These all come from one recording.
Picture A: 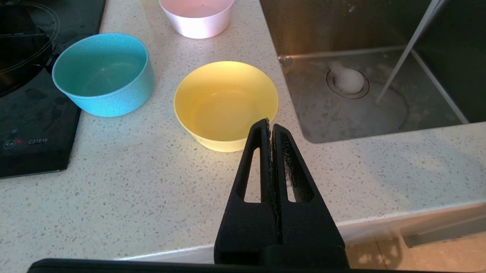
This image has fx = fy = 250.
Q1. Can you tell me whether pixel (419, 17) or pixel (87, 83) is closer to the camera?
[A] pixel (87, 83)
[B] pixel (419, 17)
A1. [A] pixel (87, 83)

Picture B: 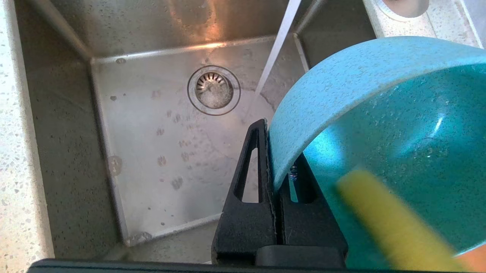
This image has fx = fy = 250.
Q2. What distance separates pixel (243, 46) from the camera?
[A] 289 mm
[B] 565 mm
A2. [B] 565 mm

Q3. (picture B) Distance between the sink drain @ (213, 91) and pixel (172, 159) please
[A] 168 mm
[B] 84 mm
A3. [A] 168 mm

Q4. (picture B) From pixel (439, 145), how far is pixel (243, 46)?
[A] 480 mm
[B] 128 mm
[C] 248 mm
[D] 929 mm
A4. [A] 480 mm

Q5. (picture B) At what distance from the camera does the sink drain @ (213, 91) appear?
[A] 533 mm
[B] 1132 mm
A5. [A] 533 mm

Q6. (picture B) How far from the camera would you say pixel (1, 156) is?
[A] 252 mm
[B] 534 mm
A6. [A] 252 mm

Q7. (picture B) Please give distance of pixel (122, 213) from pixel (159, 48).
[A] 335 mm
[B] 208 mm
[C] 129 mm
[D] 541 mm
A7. [A] 335 mm

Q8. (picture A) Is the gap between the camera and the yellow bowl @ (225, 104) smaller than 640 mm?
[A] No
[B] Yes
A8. [B] Yes

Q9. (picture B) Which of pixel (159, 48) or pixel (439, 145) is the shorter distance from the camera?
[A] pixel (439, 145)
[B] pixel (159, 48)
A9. [A] pixel (439, 145)

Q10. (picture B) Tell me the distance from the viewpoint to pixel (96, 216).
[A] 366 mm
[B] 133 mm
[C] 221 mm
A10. [A] 366 mm

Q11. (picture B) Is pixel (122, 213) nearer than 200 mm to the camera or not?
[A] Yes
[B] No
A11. [B] No

